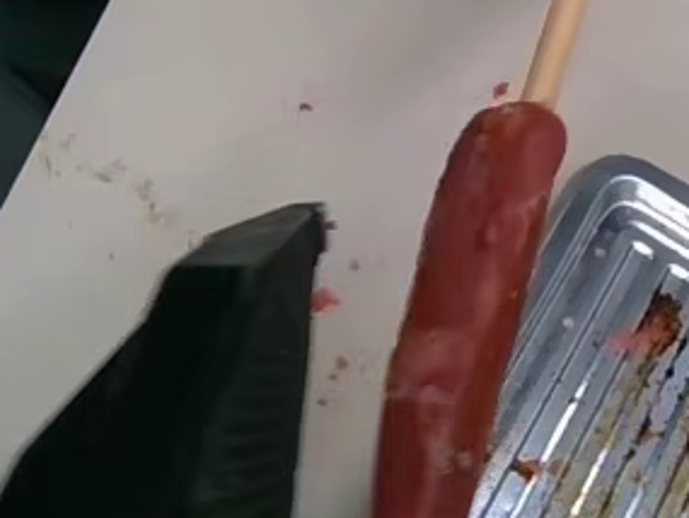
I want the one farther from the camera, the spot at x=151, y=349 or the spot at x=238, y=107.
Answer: the spot at x=238, y=107
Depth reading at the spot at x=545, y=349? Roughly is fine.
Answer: approx. 24 cm
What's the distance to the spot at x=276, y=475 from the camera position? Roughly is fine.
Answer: approx. 8 cm
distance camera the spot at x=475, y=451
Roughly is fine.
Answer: approx. 9 cm
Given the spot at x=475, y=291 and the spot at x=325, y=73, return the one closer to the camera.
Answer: the spot at x=475, y=291
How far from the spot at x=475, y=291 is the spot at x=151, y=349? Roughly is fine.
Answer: approx. 3 cm
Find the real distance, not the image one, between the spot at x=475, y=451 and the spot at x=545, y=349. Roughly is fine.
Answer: approx. 16 cm
